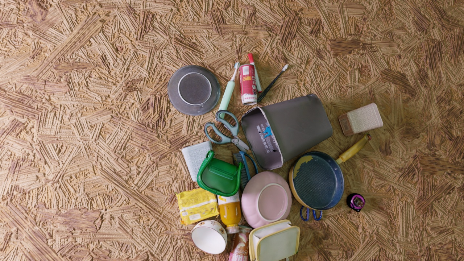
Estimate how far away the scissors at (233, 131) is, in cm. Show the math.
Opposite edges: (205, 124), (248, 149)
True size parallel to the image plane ≈ 16.7 cm
Size in the image = √((248 − 205)² + (149 − 124)²) = 50 px
Focal length ≈ 330 px
Distance = focal length × true size / size in the image = 330 × 16.7 / 50 = 110.2 cm
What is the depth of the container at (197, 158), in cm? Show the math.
Opposite edges: (184, 147), (195, 181)
True size parallel to the image plane ≈ 11.4 cm
Size in the image = √((195 − 184)² + (181 − 147)²) = 36 px
Distance = focal length × true size / size in the image = 330 × 11.4 / 36 = 104.5 cm
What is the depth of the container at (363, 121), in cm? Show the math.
Opposite edges: (341, 127), (379, 114)
True size parallel to the image plane ≈ 14.4 cm
Size in the image = √((379 − 341)² + (127 − 114)²) = 40 px
Distance = focal length × true size / size in the image = 330 × 14.4 / 40 = 118.8 cm
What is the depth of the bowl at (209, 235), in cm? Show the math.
Opposite edges: (191, 236), (227, 236)
True size parallel to the image plane ≈ 11.2 cm
Size in the image = 227 − 191 = 36 px
Distance = focal length × true size / size in the image = 330 × 11.2 / 36 = 102.7 cm
